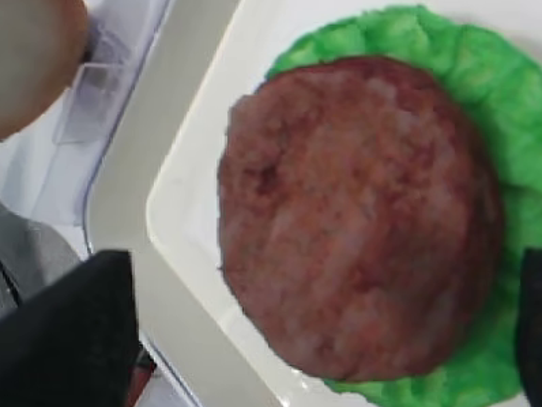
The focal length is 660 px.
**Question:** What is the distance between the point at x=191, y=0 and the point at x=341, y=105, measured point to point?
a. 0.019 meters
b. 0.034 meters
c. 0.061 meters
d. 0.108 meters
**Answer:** d.

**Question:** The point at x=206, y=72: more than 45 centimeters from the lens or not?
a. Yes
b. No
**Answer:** b.

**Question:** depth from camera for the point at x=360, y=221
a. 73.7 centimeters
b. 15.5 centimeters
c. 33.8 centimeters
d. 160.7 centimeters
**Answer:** b.

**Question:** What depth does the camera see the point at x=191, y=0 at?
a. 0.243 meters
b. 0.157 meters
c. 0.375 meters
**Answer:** a.

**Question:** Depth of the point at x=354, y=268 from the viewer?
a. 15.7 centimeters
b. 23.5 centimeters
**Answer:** a.

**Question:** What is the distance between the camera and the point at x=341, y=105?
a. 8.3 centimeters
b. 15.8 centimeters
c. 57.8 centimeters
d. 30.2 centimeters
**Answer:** b.

